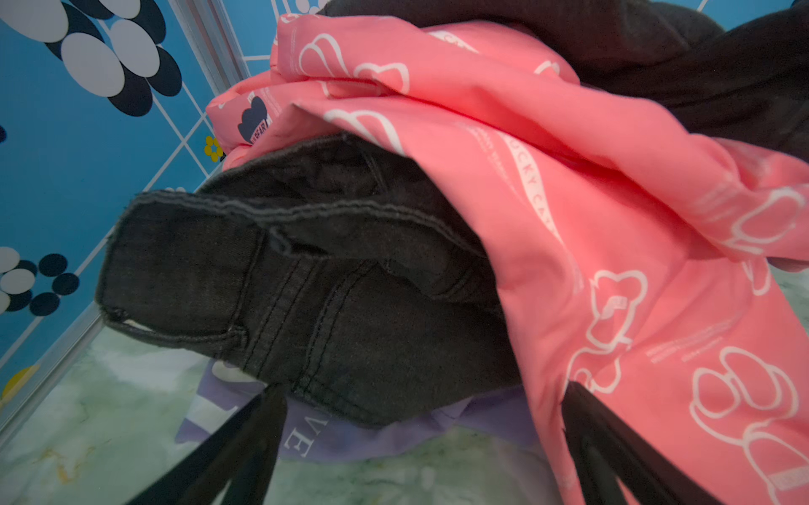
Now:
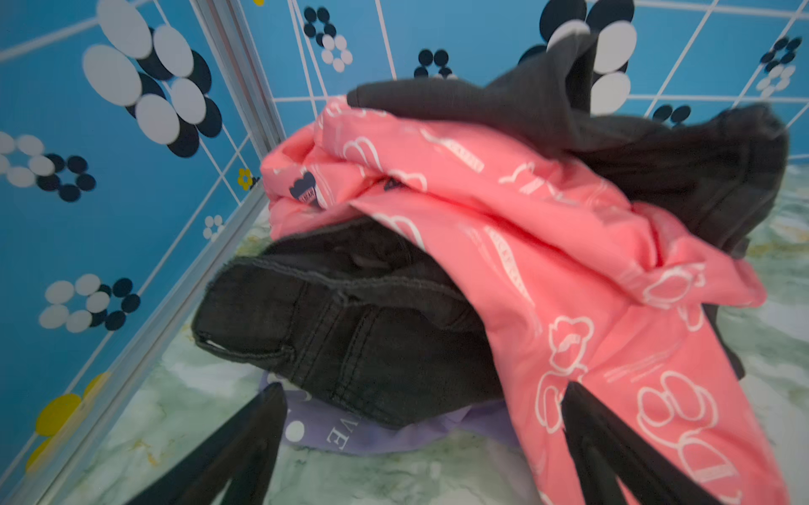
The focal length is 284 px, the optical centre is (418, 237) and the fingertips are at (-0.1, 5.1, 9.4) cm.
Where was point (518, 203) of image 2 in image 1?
[548, 93]
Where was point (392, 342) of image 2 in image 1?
[371, 319]
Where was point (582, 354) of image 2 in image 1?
[629, 324]
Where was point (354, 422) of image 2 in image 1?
[323, 421]
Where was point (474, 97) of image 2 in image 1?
out of view
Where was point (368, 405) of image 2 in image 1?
[339, 399]
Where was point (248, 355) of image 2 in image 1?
[180, 338]
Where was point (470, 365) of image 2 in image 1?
[470, 346]
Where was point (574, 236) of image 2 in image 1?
[634, 137]
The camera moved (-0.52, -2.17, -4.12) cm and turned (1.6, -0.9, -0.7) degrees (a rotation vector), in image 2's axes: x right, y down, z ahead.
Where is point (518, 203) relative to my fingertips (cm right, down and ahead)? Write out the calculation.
Same point in image 1: (548, 93)
Lens distortion: small
Corrected for the turn = (548, 93) rotated by (-1.6, 0.9, 0.7) degrees = (553, 103)
Parallax in y = 103 − 203 = -100 px
Pixels from centre = 103 − 237 = -134 px
Depth = (focal length × move down − pixels from centre × move ahead) / parallax = (284 × (-2.17) − (-134) × (-4.12)) / (-100) = (-616.28 − 552.08) / (-100) = -1168.36 / (-100) = 11.7 cm
Right of the camera = (x − centre x) × depth / focal length = (518 − 418) × 11.7 / 284 = 4.1 cm
Down from the camera = (y − centre y) × depth / focal length = (203 − 237) × 11.7 / 284 = -1.4 cm
From the fingertips = (right, down, depth) − fingertips = (4.1, -1.4, 11.7) − (-0.1, 5.1, 9.4) = (4.2, -6.5, 2.3) cm
Would closing now pinch that exact spot? no
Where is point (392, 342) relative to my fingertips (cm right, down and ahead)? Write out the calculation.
Same point in image 1: (371, 319)
Lens distortion: small
Corrected for the turn = (371, 319) rotated by (-1.6, 0.9, 0.7) degrees = (374, 327)
Parallax in x = 374 − 392 = -18 px
Pixels from centre = 374 − 418 = -44 px
Depth = (focal length × move right − pixels from centre × move ahead) / parallax = (284 × (-0.52) − (-44) × (-4.12)) / (-18) = (-147.68 − 181.28) / (-18) = -328.96 / (-18) = 18.3 cm
Right of the camera ≈ -1.6 cm
Down from the camera ≈ 6.4 cm
From the fingertips = (right, down, depth) − fingertips = (-1.6, 6.4, 18.3) − (-0.1, 5.1, 9.4) = (-1.5, 1.3, 8.9) cm
Would closing now pinch that exact spot? no
